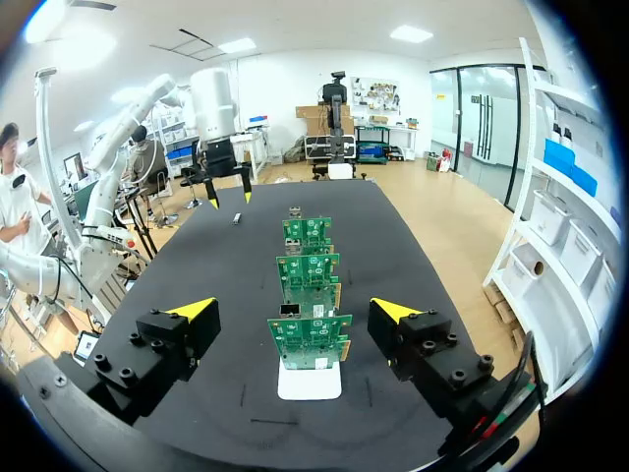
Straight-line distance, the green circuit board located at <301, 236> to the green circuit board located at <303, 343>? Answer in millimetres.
151 mm
